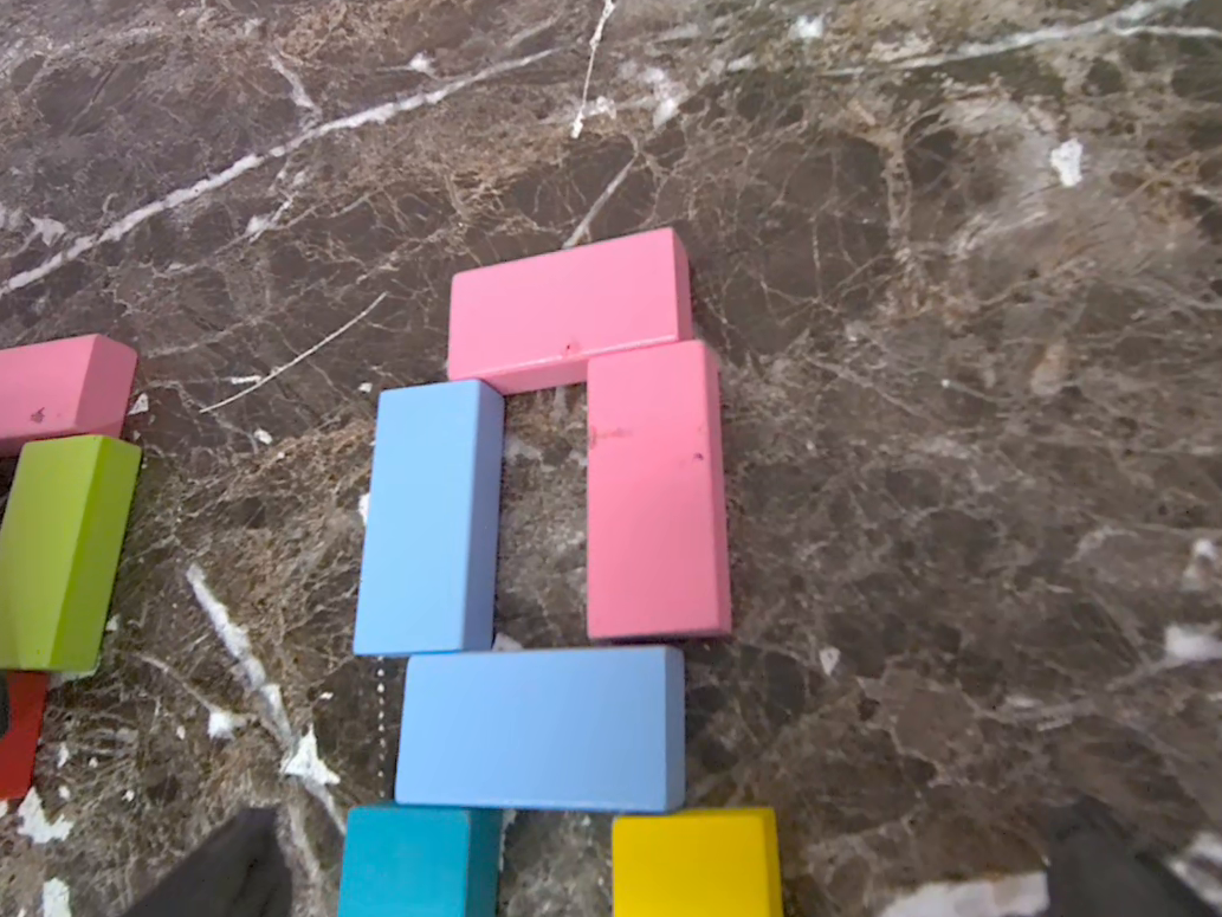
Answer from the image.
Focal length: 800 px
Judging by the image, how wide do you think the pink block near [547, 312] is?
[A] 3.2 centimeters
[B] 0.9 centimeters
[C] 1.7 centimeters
[A]

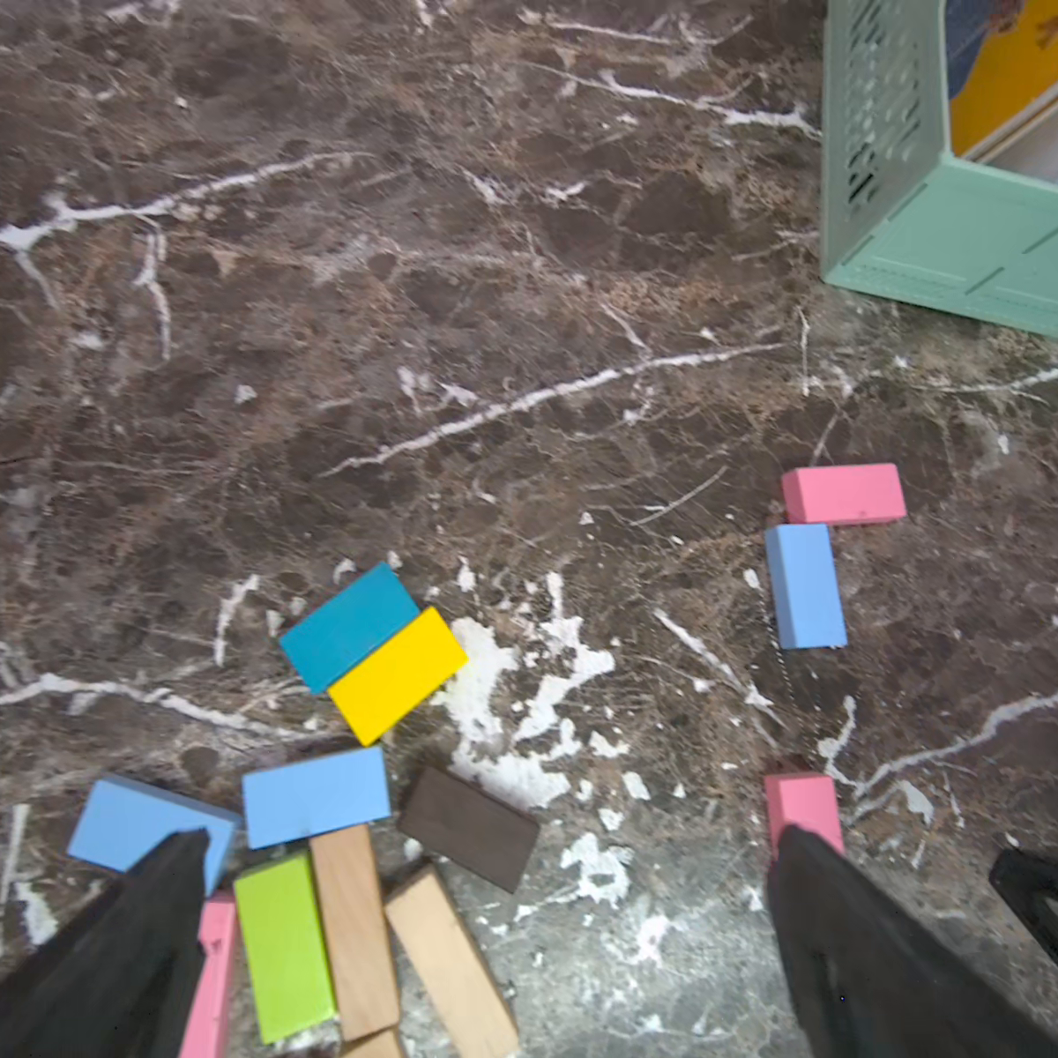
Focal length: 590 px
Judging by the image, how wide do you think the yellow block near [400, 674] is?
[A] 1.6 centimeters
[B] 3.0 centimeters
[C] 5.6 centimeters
[B]

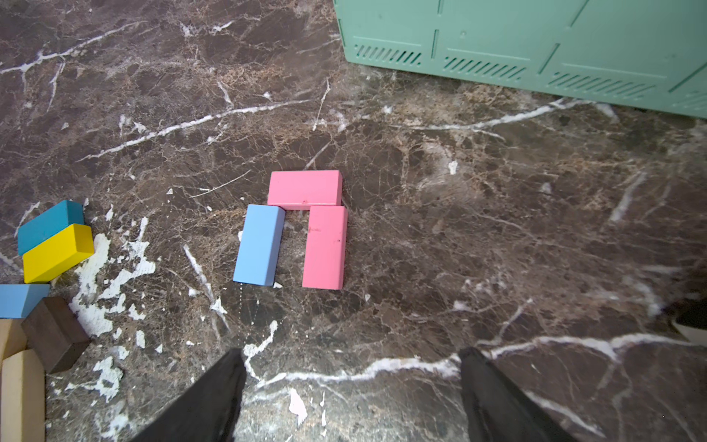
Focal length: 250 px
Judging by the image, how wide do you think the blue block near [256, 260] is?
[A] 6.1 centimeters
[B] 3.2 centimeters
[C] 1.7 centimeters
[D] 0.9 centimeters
[B]

